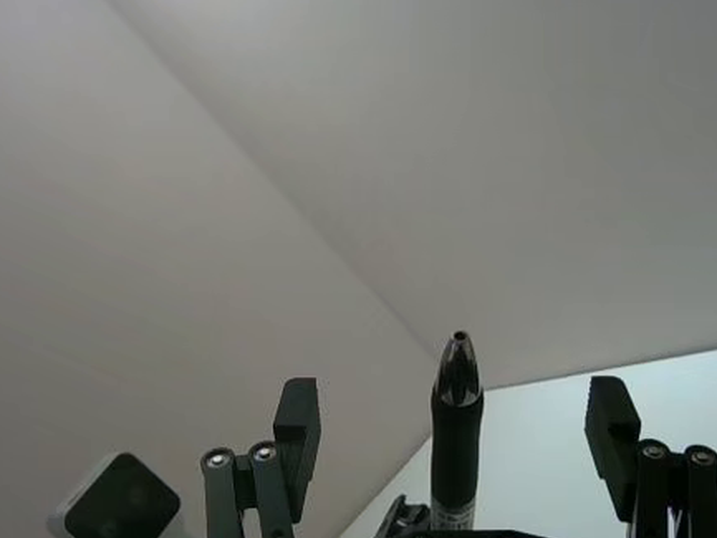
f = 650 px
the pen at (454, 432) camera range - 149 mm
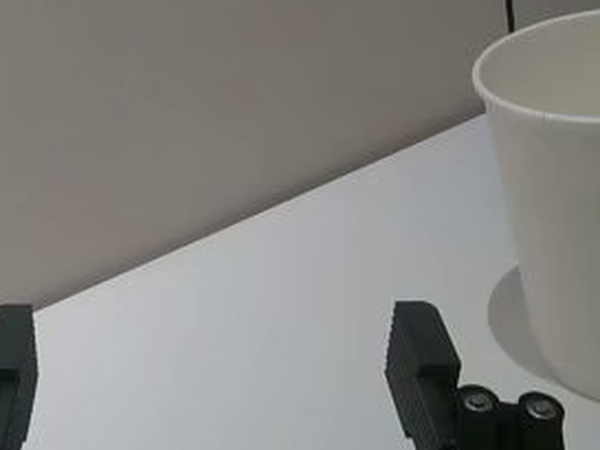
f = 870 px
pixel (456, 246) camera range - 406 mm
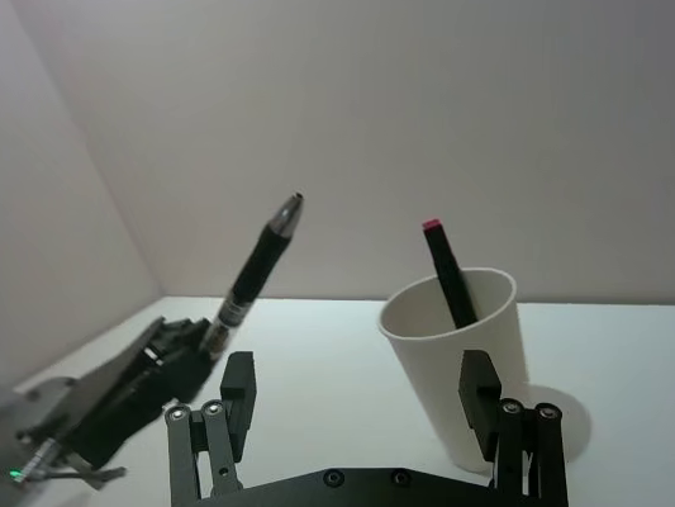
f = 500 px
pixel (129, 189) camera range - 917 mm
